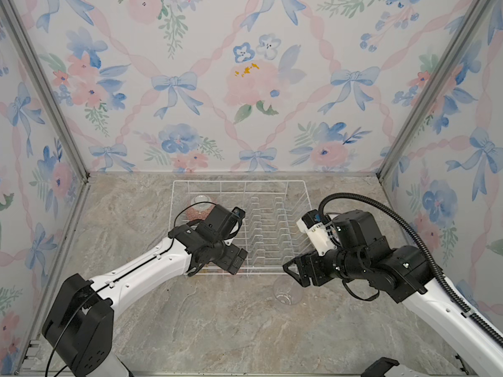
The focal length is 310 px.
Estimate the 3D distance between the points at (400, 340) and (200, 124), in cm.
88.8
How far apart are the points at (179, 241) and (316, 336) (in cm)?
51.6
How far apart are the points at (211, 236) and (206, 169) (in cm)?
64.2
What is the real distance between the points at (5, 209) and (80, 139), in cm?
42.5
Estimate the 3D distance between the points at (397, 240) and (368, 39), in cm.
63.0
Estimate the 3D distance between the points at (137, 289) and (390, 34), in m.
0.935
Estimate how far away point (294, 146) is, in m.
1.174
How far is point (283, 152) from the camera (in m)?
1.190
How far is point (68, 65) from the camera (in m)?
0.930
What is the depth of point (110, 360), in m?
0.560
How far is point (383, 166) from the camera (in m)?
1.219
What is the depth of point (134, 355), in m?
0.815
